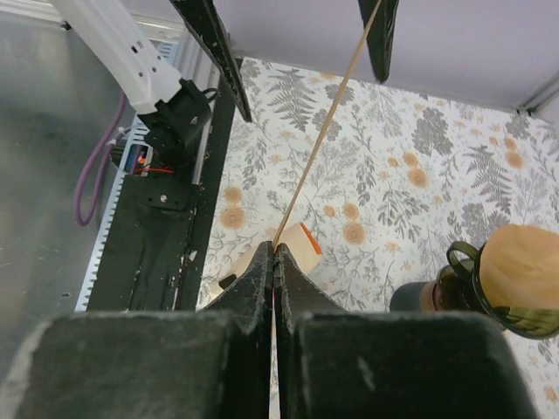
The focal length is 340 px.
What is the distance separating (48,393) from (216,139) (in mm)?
605

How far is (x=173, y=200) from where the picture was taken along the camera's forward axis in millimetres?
529

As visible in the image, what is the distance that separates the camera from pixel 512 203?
0.654m

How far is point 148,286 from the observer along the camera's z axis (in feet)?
1.574

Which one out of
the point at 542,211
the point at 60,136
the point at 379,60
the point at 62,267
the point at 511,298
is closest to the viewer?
the point at 379,60

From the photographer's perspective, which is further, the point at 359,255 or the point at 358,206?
the point at 358,206

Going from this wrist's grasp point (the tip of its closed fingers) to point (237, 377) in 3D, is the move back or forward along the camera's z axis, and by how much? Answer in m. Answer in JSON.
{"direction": "back", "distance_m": 0.104}

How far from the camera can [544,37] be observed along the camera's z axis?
664 millimetres

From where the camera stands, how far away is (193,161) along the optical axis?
0.562 m

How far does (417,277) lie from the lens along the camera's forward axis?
1.834 feet

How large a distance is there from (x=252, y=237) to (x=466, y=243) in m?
0.298

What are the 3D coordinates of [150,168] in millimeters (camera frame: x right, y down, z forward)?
(-202, -66, 540)

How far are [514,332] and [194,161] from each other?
48.0 cm

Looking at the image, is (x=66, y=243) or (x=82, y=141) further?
(x=82, y=141)

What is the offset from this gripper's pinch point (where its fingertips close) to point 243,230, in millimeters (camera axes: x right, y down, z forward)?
(-53, 14, 391)

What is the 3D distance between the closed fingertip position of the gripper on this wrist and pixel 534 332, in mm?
319

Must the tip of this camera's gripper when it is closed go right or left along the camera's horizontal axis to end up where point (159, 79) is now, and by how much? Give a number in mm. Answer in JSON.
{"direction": "left", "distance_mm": 145}

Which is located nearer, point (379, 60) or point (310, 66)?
point (379, 60)

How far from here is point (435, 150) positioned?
2.216 ft

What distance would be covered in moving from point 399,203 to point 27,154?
61.7 cm

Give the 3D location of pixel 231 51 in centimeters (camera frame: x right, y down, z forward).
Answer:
(-2.6, -8.8, 18.8)

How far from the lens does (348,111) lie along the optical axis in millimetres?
679

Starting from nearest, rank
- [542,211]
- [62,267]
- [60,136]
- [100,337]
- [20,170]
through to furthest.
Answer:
[100,337], [62,267], [20,170], [60,136], [542,211]

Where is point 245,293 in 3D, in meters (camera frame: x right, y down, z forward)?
(-0.008, 0.022, 0.090)

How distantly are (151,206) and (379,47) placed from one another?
16.53 inches

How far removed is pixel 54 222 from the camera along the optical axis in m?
0.493

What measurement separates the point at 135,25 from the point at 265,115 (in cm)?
28.5
